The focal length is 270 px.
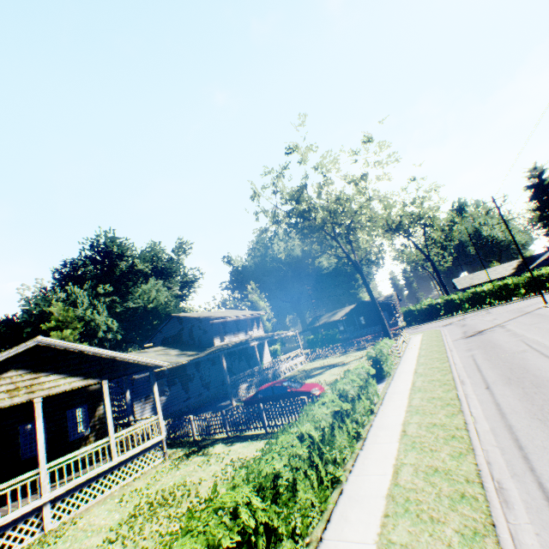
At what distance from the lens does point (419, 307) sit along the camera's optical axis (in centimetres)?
4500

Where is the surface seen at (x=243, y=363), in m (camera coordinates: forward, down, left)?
(32.81, 10.61, 3.74)

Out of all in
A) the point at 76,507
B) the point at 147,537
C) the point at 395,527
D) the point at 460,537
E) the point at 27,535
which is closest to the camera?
the point at 460,537

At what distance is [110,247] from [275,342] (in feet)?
126

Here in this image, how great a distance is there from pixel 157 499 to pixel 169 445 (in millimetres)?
7042

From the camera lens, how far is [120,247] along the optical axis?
45000 millimetres

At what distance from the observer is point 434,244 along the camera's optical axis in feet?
184

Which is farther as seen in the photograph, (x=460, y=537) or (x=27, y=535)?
(x=27, y=535)

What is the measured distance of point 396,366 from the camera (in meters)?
18.8

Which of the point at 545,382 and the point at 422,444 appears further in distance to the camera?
the point at 545,382

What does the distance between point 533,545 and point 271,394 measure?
42.4 feet

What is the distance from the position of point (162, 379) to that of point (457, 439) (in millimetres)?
21867

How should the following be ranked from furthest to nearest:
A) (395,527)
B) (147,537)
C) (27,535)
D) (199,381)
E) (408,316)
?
(408,316), (199,381), (27,535), (147,537), (395,527)

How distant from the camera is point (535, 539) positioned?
4414 mm

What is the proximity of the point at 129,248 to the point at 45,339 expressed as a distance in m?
38.8

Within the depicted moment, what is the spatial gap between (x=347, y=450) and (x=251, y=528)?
5248 millimetres

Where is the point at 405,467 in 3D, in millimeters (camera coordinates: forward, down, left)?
(7094, 4999, -3381)

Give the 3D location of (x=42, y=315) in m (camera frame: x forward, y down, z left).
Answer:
(36.72, 5.45, 31.04)

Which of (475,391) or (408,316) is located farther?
(408,316)

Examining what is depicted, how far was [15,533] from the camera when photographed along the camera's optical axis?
896 centimetres

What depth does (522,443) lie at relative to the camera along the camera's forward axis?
6871 mm

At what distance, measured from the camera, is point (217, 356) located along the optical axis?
1168 inches

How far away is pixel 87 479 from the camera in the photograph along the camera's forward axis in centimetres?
1097
